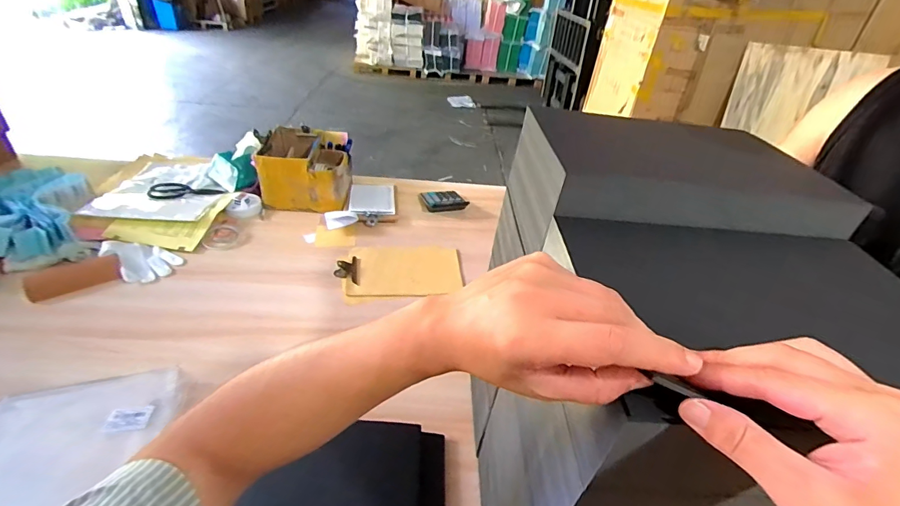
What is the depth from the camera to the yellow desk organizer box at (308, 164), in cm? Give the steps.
Opposite edges: (253, 165), (351, 165)
Actual size across the view ≈ 28.2 cm
Apparent size = 351 − 253 = 98 px
Focal length ≈ 420 px
Distance from the camera = focal length × actual size ÷ apparent size = 420 × 28.2 ÷ 98 = 120.9 cm
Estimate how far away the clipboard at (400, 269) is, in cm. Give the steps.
Opposite edges: (334, 273), (462, 273)
Actual size across the view ≈ 29.9 cm
Apparent size = 462 − 334 = 128 px
Distance from the camera = focal length × actual size ÷ apparent size = 420 × 29.9 ÷ 128 = 98.1 cm
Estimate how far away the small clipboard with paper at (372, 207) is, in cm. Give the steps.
Opposite edges: (348, 206), (396, 206)
Actual size across the view ≈ 13.7 cm
Apparent size = 396 − 348 = 48 px
Distance from the camera = focal length × actual size ÷ apparent size = 420 × 13.7 ÷ 48 = 119.9 cm
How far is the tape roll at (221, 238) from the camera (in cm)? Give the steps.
Opposite edges: (204, 239), (238, 239)
Actual size across the view ≈ 8.3 cm
Apparent size = 238 − 204 = 34 px
Distance from the camera = focal length × actual size ÷ apparent size = 420 × 8.3 ÷ 34 = 102.5 cm
